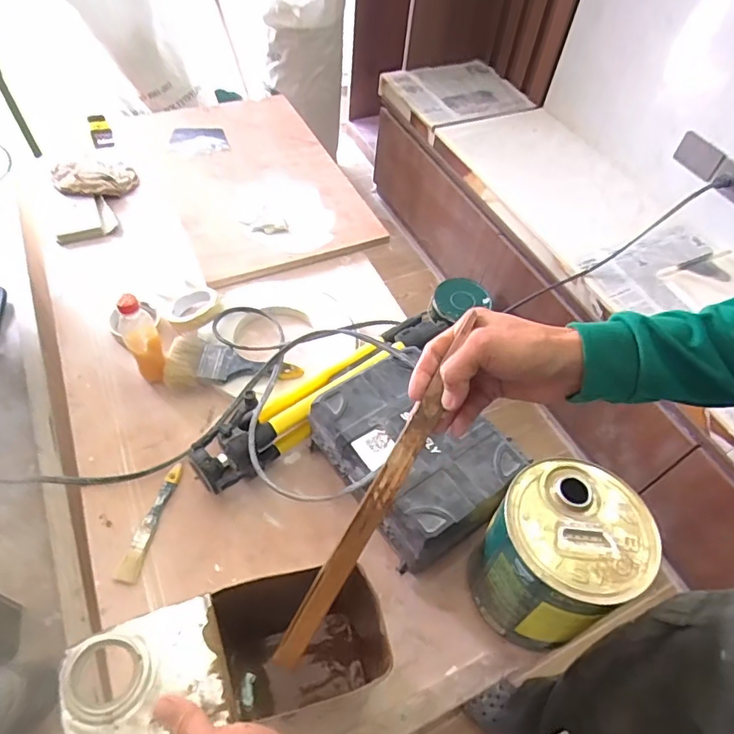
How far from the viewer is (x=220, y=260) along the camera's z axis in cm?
106.1

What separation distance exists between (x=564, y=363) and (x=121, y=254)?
95.2 centimetres

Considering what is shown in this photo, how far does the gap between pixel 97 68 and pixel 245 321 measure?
136.5cm

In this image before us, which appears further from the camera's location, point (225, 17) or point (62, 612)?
point (225, 17)

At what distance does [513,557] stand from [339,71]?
1828mm

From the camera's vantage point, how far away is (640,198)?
1548 mm

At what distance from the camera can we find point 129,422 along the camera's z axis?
835mm

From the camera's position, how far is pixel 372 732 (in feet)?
1.94

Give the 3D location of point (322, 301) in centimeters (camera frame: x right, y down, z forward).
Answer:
(-8.4, -12.4, 99.2)

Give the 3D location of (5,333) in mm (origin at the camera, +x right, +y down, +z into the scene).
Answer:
(-779, -72, 1125)

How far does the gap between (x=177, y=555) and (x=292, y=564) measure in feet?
0.51

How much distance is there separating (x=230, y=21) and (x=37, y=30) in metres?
0.61

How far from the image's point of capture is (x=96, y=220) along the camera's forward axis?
108.2 centimetres

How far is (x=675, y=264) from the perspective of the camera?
1.31m

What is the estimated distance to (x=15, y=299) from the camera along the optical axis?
1.16 meters

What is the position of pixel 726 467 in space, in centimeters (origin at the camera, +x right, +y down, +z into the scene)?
(70.0, 19.6, 101.7)

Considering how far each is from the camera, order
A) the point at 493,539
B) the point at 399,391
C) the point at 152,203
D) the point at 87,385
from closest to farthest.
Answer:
1. the point at 493,539
2. the point at 399,391
3. the point at 87,385
4. the point at 152,203

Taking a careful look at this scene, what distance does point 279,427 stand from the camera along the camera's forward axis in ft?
2.48

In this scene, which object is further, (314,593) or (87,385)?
(87,385)

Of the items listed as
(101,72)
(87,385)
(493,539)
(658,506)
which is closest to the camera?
(493,539)

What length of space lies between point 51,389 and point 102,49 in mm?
1289

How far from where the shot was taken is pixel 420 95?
1671 mm

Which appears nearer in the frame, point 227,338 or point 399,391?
point 399,391
